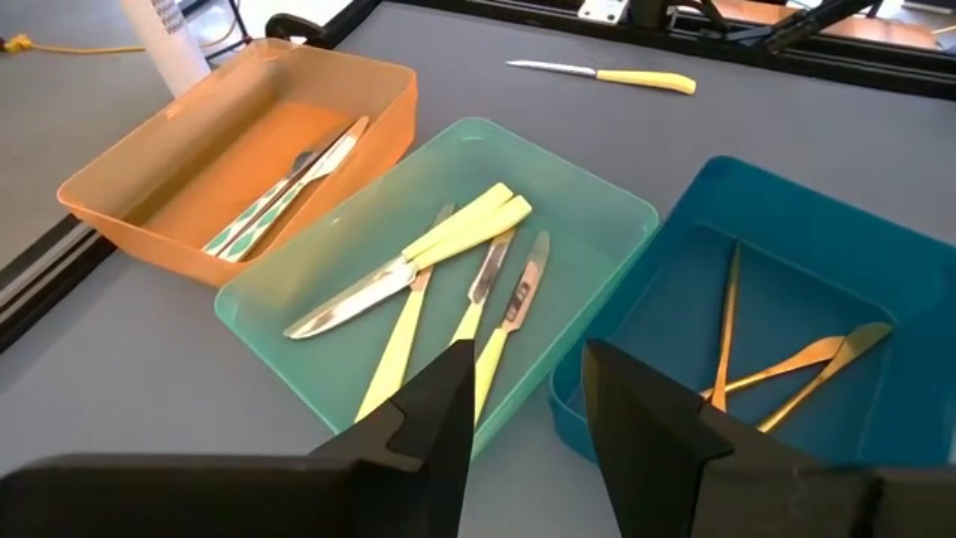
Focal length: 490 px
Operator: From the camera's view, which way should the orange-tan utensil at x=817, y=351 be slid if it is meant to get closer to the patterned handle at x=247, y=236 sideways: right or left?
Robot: Left
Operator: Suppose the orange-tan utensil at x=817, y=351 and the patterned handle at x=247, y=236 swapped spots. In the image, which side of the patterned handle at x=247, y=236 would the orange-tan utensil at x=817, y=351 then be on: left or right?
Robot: Left
